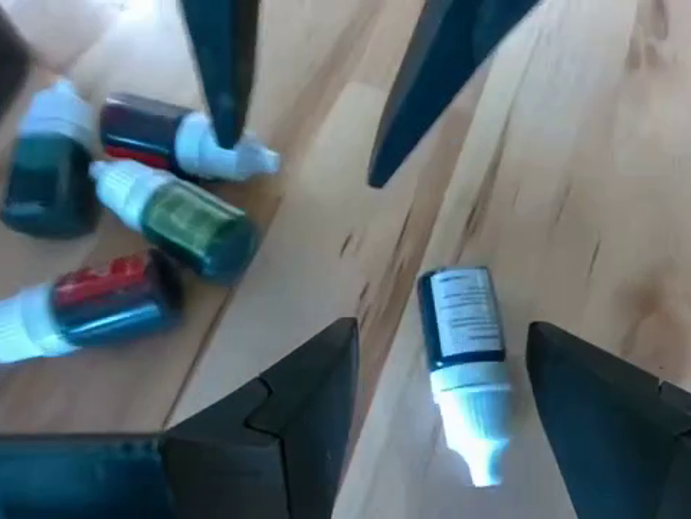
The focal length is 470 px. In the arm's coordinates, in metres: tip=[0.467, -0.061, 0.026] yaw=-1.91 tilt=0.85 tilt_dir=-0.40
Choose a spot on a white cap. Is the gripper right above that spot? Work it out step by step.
White cap: at (471, 388)
Spot straight below the gripper: (452, 344)
Error right in the picture ≈ 0.004 m
Error up in the picture ≈ -0.010 m
Picture right, in the arm's axes = (cos(yaw), sin(yaw)) = (cos(-1.91), sin(-1.91)) = (-0.333, -0.943)
Picture up, in the arm's axes = (-sin(yaw), cos(yaw)) = (0.943, -0.333)
Move = error right * picture right + error up * picture up = 0.004 * (-0.333, -0.943) + (-0.010) * (0.943, -0.333) = (-0.011, 0.000) m
New position = tip + move = (0.467, -0.061) + (-0.011, 0.000) = (0.456, -0.061) m
Length of the move = sqrt((-0.011)^2 + 0.000^2) = 0.011 m
Lined up (within 0.02 m)? 0.011 < 0.02, so yes
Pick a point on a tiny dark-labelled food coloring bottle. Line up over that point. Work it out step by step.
Tiny dark-labelled food coloring bottle: at (154, 131)
Spot straight below the gripper: (452, 344)
Error right in the picture ≈ -0.081 m
Error up in the picture ≈ 0.057 m
Picture right, in the arm's axes = (cos(yaw), sin(yaw)) = (cos(-1.91), sin(-1.91)) = (-0.333, -0.943)
Picture up, in the arm's axes = (-sin(yaw), cos(yaw)) = (0.943, -0.333)
Move = error right * picture right + error up * picture up = -0.081 * (-0.333, -0.943) + 0.057 * (0.943, -0.333) = (0.081, 0.057) m
New position = tip + move = (0.467, -0.061) + (0.081, 0.057) = (0.548, -0.004) m
Length of the move = sqrt(0.081^2 + 0.057^2) = 0.099 m
Lined up to begin with (within 0.02 m)? 0.099 >= 0.02, so no
